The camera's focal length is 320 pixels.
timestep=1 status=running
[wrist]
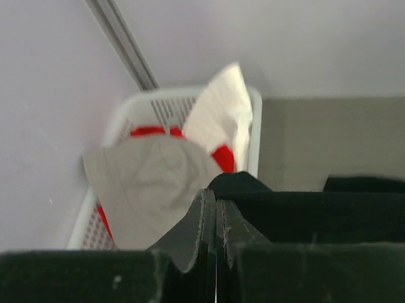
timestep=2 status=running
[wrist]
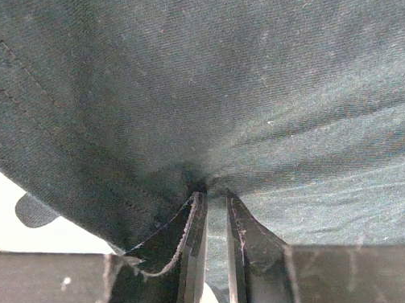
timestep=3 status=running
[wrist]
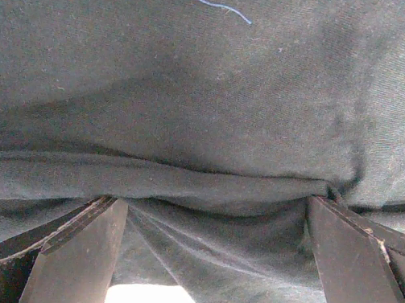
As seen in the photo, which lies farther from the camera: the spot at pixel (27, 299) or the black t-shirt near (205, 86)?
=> The black t-shirt near (205, 86) is the farther one.
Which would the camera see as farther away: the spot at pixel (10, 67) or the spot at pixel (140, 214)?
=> The spot at pixel (140, 214) is farther.
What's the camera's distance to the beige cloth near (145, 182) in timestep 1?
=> Approximately 0.450 m.
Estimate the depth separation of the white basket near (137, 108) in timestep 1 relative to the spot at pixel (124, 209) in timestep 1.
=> Something like 0.141 m.
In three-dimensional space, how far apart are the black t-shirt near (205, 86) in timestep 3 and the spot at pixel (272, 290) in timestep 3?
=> Around 0.121 m, point to point.
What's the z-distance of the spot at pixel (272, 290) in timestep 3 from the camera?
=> The depth is 0.170 m.
